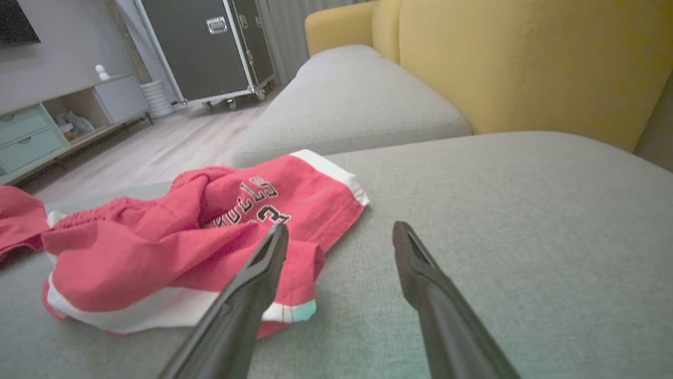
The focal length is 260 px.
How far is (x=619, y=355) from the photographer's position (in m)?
0.13

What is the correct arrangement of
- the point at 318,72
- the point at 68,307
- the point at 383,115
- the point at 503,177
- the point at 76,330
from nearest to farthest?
the point at 68,307, the point at 76,330, the point at 503,177, the point at 383,115, the point at 318,72

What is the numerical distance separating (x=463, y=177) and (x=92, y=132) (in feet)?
9.22

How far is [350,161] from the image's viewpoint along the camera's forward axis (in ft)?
1.16

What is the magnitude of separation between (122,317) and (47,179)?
2.55 m

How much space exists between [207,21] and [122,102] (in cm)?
104.2

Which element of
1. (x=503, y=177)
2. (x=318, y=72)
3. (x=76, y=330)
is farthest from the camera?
(x=318, y=72)

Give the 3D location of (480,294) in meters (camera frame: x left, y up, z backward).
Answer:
(-0.091, -0.053, -0.164)

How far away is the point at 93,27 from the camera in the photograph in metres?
2.29

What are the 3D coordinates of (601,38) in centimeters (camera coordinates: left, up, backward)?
(-42.3, 27.6, -38.7)

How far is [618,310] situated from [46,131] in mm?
2656

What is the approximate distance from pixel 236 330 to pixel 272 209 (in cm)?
15.5

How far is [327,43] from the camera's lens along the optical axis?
2358 mm

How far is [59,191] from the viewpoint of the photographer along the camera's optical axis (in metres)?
1.53

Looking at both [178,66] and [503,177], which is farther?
[178,66]

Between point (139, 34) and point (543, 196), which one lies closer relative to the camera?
point (543, 196)

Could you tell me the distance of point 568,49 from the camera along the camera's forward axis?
1.317 ft

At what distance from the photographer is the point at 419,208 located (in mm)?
240

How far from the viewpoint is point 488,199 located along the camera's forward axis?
9.47 inches

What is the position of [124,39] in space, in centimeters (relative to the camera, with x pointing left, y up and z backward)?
(212.3, 171.2, -248.6)

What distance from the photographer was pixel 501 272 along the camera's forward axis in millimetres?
175

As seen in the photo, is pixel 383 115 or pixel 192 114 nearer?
pixel 383 115

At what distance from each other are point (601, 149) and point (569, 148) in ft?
0.14
